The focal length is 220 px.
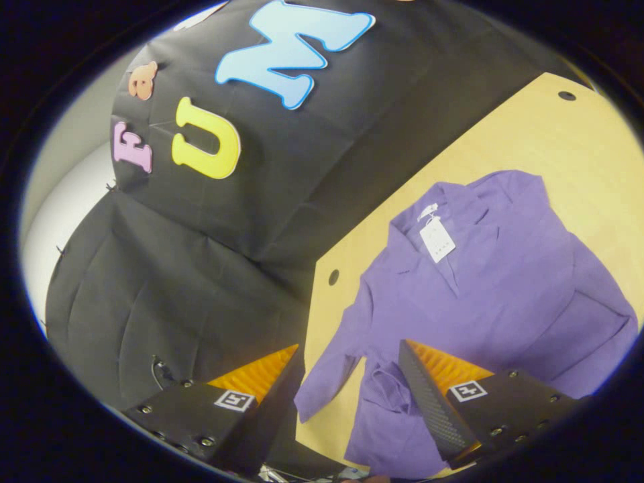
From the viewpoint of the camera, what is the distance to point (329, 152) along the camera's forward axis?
0.524 metres

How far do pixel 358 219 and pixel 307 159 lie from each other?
0.273 meters

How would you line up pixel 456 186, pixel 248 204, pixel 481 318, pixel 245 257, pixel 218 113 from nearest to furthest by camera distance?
pixel 481 318
pixel 456 186
pixel 218 113
pixel 248 204
pixel 245 257

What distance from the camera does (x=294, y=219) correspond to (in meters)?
0.739

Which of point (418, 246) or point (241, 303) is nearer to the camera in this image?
point (418, 246)

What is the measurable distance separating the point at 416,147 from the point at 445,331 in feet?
1.555

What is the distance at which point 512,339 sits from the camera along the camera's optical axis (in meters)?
0.134

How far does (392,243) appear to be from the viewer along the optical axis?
16.77 inches

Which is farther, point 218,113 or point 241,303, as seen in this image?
point 241,303

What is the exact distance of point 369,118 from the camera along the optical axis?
1.401 ft

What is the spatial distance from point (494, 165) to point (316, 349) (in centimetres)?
64.7

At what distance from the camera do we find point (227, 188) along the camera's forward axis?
0.684 meters

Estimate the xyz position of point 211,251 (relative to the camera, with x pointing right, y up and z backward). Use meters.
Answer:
(-0.537, -0.053, -0.952)

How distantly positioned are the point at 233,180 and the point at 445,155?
0.637m

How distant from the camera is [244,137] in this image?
0.522m

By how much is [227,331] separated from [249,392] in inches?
35.74

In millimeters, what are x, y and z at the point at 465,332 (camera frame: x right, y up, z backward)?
(176, -129, -203)

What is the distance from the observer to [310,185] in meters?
0.618

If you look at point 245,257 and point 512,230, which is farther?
point 245,257

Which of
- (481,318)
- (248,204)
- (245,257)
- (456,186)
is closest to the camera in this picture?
(481,318)

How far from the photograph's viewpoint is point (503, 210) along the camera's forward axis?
0.757 feet

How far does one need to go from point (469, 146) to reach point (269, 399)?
1.861 ft

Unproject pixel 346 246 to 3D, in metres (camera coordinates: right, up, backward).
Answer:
(0.077, -0.018, -0.676)
